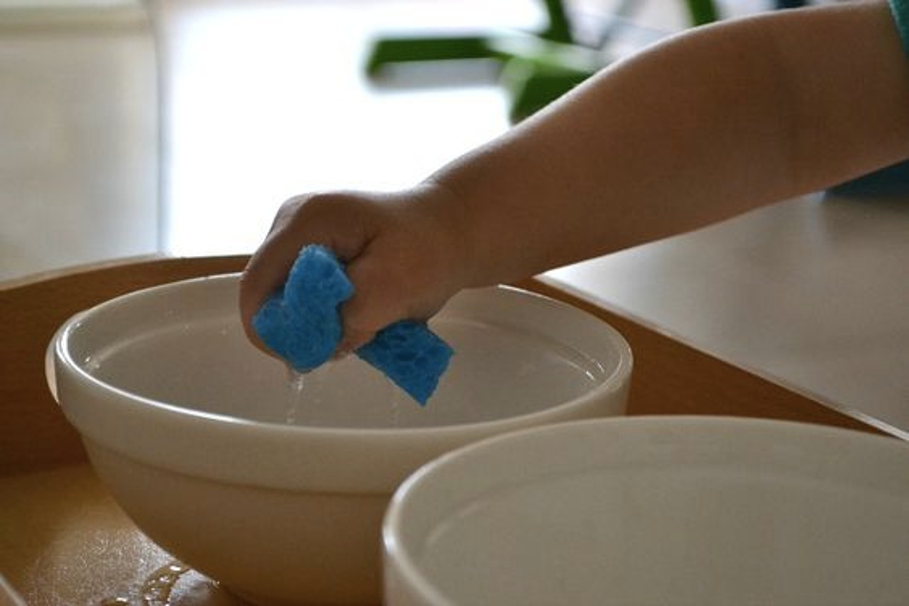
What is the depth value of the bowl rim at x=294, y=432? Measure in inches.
From the lens, the bowl rim at x=294, y=432 is about 24.4 in away.
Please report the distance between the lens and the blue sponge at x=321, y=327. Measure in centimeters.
Along the camera's viewing axis, the blue sponge at x=321, y=327 is 67.2 cm out.
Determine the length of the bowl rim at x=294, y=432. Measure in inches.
The longest side of the bowl rim at x=294, y=432 is approximately 6.2 in.
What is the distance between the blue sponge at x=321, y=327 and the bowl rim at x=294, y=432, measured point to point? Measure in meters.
The bowl rim at x=294, y=432 lies at a distance from the blue sponge at x=321, y=327 of about 0.059 m.
